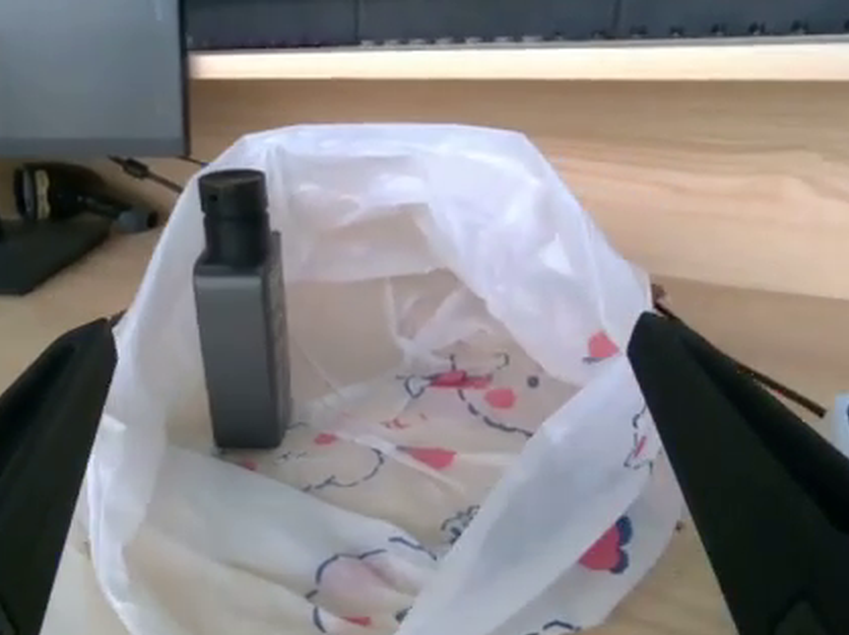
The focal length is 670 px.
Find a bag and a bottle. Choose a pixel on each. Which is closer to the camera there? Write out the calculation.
Bag: pixel (555, 264), depth ≈ 36.7 cm
Bottle: pixel (238, 315), depth ≈ 31.4 cm
Comparison: 31.4 < 36.7
Closer: bottle
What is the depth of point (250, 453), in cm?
35.1
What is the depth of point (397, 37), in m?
0.510
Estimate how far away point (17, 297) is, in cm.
57.1
